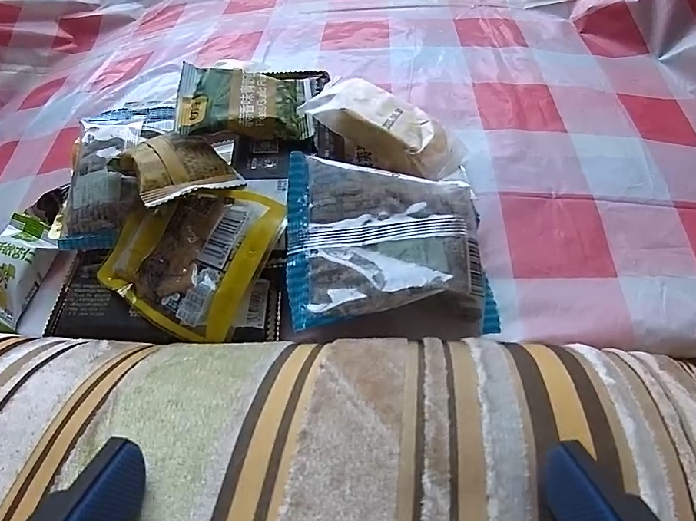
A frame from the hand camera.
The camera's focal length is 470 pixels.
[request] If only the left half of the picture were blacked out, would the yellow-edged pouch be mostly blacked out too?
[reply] yes
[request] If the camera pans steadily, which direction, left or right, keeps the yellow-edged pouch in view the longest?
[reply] left
